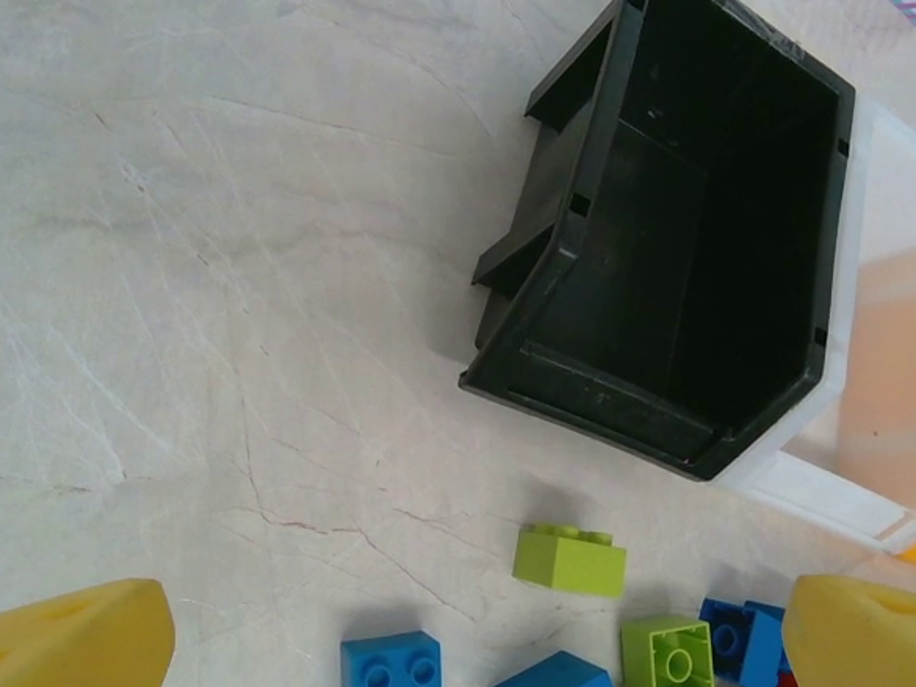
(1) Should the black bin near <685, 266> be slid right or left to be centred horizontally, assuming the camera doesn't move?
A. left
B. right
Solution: A
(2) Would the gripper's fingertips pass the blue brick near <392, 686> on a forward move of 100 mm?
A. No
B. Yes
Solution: B
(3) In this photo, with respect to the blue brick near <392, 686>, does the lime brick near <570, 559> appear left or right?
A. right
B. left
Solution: A
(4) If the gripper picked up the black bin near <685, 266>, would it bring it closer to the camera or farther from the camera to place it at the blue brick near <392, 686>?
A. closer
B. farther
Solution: A
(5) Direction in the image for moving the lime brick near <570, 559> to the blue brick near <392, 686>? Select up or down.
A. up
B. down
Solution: B
